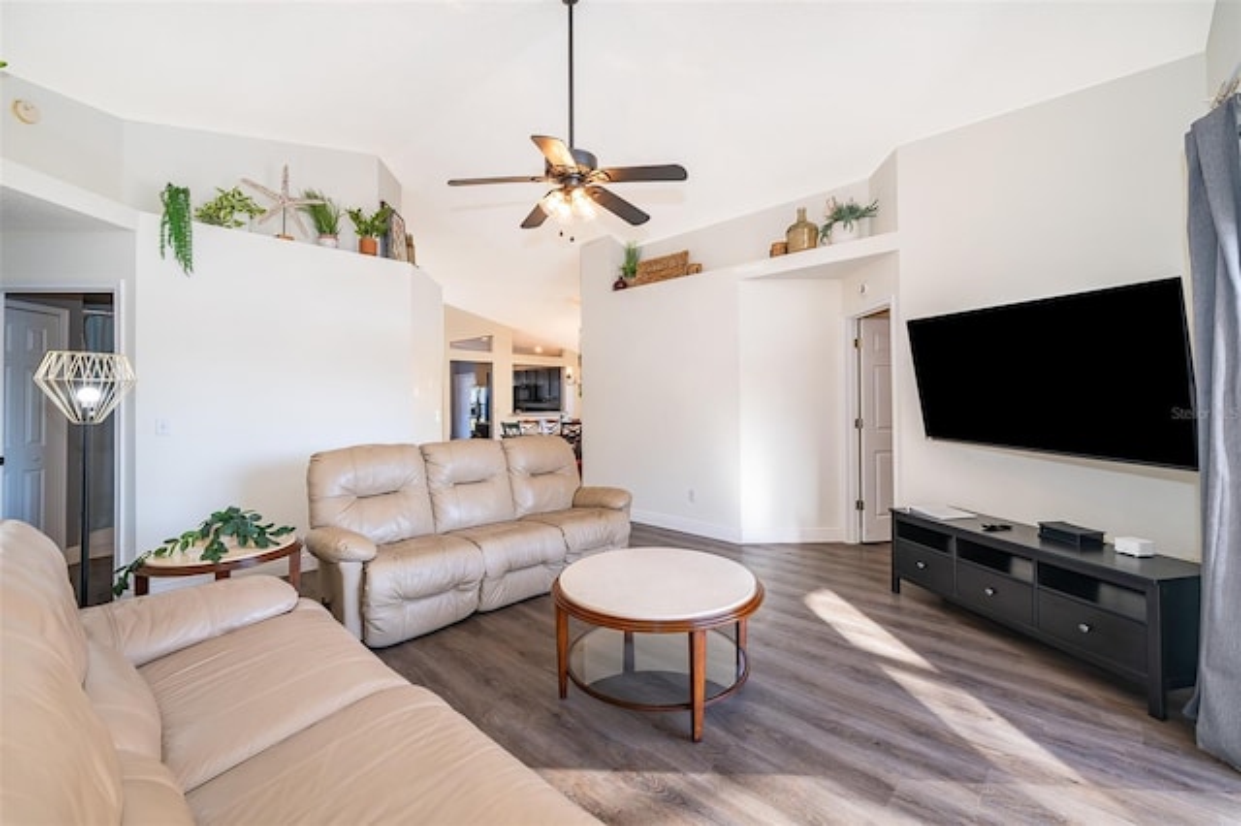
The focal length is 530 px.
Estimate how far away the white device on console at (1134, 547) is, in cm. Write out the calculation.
Edges: (1112, 543), (1156, 551)
True size ~ 19.8 cm
Apparent size = sqrt((1156 - 1112)**2 + (551 - 543)**2) = 45 px
Depth = focal length * true size / apparent size = 530 * 19.8 / 45 = 233.2 cm
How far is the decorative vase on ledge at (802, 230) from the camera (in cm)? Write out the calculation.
Edges: (802, 207), (802, 251)
True size ~ 36.1 cm
Apparent size = 251 - 207 = 44 px
Depth = focal length * true size / apparent size = 530 * 36.1 / 44 = 434.8 cm
